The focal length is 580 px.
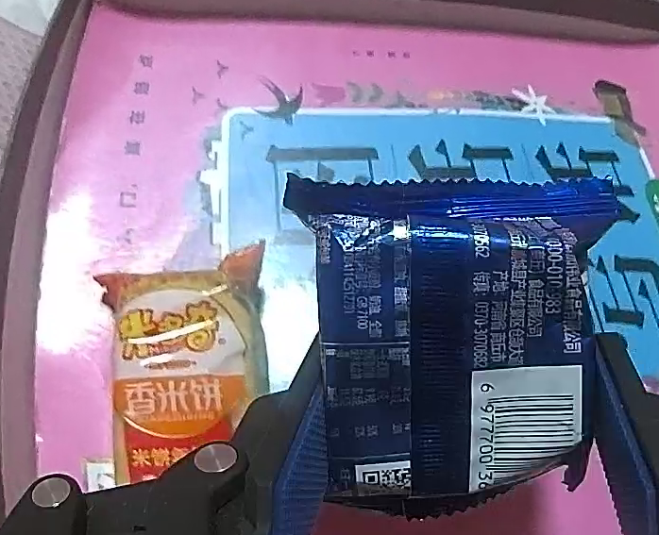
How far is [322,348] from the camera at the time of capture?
0.10 m

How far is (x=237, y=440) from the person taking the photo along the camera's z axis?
9.1cm

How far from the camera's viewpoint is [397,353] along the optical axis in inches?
3.99

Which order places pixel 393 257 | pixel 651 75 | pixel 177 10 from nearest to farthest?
pixel 393 257 < pixel 177 10 < pixel 651 75

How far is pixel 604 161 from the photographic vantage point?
8.18 inches

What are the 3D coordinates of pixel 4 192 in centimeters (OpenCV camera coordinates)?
(-9.2, -1.7, 14.3)

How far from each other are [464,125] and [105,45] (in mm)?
139

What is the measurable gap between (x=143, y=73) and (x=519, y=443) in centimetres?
17.3

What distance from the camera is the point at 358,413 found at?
102 millimetres

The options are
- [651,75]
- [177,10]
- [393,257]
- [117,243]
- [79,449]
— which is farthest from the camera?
[651,75]

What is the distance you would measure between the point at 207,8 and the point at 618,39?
189 millimetres

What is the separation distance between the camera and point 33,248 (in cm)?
15.8

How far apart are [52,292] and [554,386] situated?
5.39 inches

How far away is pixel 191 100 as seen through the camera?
0.20 metres

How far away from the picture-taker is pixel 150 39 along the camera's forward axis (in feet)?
0.66

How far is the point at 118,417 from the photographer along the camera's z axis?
0.413 feet

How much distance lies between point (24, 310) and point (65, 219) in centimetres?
3.4

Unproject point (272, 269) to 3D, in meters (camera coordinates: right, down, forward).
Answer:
(-0.017, 0.001, 0.174)

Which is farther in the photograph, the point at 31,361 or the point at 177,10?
the point at 177,10

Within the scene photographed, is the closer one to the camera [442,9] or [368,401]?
[368,401]

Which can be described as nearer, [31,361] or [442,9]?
[31,361]

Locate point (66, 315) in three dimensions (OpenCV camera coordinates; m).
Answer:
(-0.077, 0.015, 0.157)

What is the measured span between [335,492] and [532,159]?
148 mm
